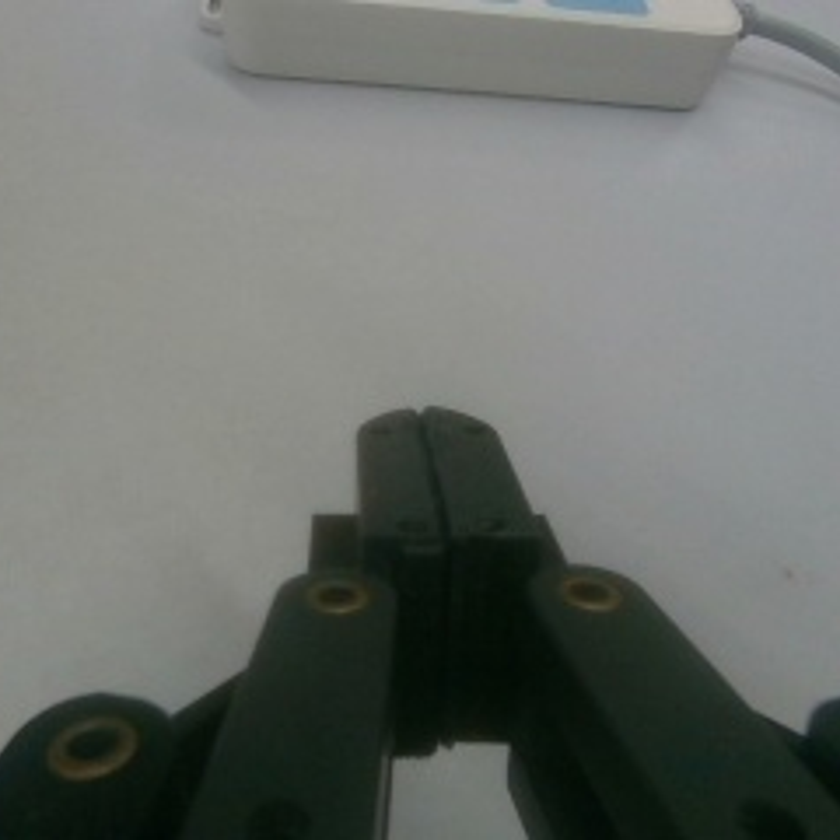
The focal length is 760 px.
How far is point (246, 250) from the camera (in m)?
0.206
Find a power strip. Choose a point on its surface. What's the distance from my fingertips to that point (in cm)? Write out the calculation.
Where the fingertips would meet: at (412, 464), depth ≈ 11.2 cm
Power strip: at (596, 50), depth ≈ 24.1 cm
Forward = object depth - fingertip depth = 24.1 - 11.2 = 12.9 cm
Right of the fingertips ≈ 6.9 cm
Down from the fingertips ≈ -12.4 cm
Straight-line distance = sqrt(forward^2 + right^2 + down^2) = sqrt(12.9^2 + 6.9^2 + (-12.4)^2) = 19.2 cm
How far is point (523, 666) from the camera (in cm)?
7.4
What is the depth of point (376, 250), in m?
0.212
